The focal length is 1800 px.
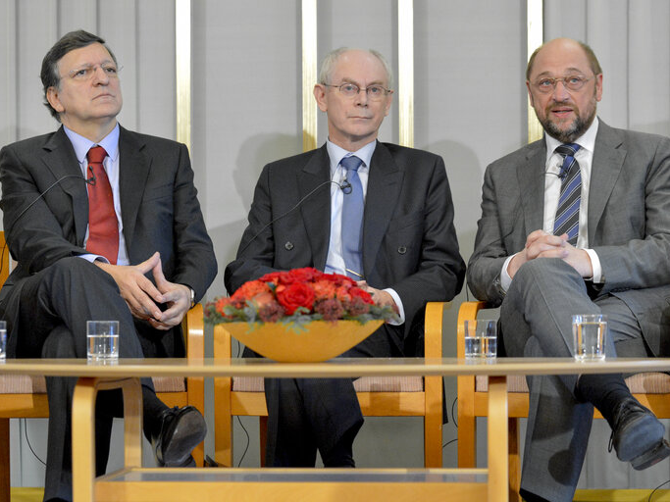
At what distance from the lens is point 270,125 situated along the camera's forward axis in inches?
271

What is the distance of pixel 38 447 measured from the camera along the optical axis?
6829 millimetres

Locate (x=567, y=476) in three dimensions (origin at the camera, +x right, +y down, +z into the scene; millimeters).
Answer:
(534, 519, 4129)

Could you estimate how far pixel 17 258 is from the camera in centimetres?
558

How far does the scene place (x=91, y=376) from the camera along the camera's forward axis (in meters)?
3.65

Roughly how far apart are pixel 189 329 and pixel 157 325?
154 mm

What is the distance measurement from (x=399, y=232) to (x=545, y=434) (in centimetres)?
170

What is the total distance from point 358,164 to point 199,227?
0.61 metres

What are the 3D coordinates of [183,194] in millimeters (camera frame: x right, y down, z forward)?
(-498, -186, 5928)

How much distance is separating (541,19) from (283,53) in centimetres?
101

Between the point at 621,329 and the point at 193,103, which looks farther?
the point at 193,103

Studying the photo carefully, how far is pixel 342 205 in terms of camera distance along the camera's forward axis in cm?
597

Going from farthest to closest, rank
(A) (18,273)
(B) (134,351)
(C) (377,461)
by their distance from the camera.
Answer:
1. (C) (377,461)
2. (A) (18,273)
3. (B) (134,351)

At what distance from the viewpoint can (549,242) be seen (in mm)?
5026

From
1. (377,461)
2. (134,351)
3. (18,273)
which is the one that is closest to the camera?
(134,351)

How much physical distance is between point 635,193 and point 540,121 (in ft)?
1.67

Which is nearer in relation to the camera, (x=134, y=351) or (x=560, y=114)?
(x=134, y=351)

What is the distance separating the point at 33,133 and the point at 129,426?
2.97 m

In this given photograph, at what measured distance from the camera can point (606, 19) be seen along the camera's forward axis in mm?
6565

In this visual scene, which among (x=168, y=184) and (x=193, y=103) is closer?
(x=168, y=184)

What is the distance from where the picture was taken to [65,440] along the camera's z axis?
4295 millimetres

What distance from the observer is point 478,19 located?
22.3 ft

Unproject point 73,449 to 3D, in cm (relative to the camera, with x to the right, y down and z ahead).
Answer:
(-52, 39, 354)
